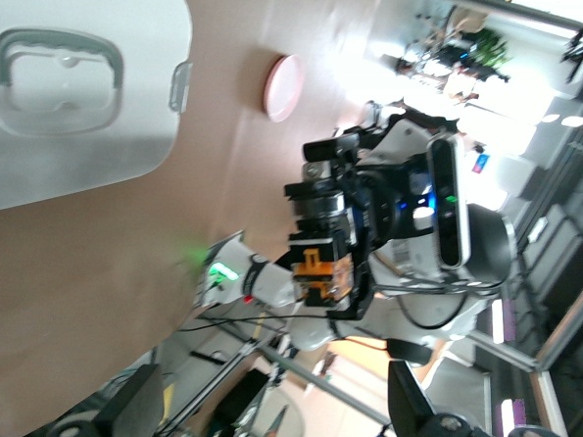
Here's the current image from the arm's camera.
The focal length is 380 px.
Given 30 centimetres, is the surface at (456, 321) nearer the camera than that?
No.

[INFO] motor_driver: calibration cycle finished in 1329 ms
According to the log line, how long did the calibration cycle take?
The calibration cycle took 1329 ms.

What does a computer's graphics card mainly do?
It mainly produces the images that are shown on the screen.

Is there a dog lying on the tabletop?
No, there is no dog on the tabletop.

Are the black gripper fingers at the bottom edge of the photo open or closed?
The gripper looks open, with its two black fingers well apart.

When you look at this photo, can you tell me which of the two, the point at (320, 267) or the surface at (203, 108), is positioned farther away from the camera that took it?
The surface at (203, 108).

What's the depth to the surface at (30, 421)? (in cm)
About 73.6 centimetres.

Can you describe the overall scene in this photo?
The view is tilted and shows a brown tabletop with a pale container and a small pink dish on it. A robot arm with black and orange parts, cables and a green light reaches over the table. Behind it are metal framing and a bright, cluttered room.

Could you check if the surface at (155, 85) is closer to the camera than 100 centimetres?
Yes.

